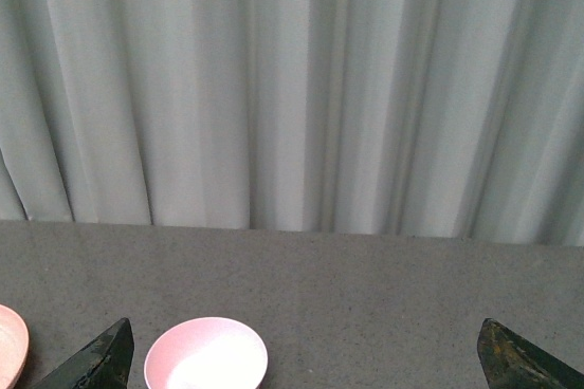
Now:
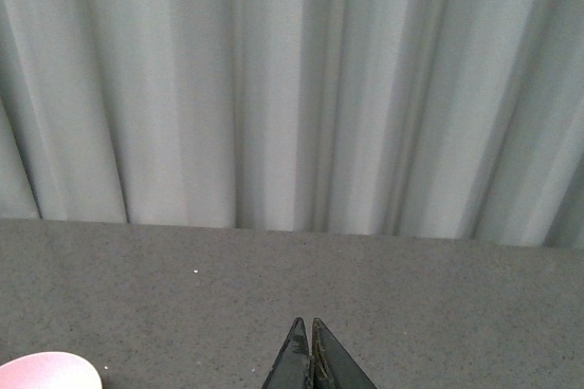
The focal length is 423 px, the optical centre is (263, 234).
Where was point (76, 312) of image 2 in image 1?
[110, 299]
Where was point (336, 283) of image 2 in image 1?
[341, 275]
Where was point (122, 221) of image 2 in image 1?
[147, 223]
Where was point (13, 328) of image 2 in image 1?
[55, 312]
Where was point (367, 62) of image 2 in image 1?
[367, 78]
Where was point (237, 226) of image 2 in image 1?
[251, 227]
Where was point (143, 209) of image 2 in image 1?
[166, 212]
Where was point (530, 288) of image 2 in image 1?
[519, 279]
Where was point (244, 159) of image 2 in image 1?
[258, 165]
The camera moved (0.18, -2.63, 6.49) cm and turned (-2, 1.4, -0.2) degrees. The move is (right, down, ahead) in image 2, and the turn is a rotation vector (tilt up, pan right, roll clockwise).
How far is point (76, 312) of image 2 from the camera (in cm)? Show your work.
In image 1: (110, 299)
Lens distortion: small
Without the rotation = (110, 299) rotated by (2, -1.4, 0.2) degrees = (99, 284)
Disparity in y = 284 - 312 = -28 px
Pixels from centre = 284 - 234 = 50 px
Depth = (focal length × move down - pixels from centre × move ahead) / disparity = (423 × (-2.63) - 50 × 6.49) / (-28) = (-1112.49 - 324.5) / (-28) = -1436.99 / (-28) = 51.3 cm
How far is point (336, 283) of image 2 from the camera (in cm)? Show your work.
In image 1: (341, 275)
Lens distortion: small
Without the rotation = (341, 275) rotated by (2, -1.4, 0.2) degrees = (330, 260)
Disparity in y = 260 - 283 = -23 px
Pixels from centre = 260 - 234 = 26 px
Depth = (focal length × move down - pixels from centre × move ahead) / disparity = (423 × (-2.63) - 26 × 6.49) / (-23) = (-1112.49 - 168.74) / (-23) = -1281.23 / (-23) = 55.7 cm
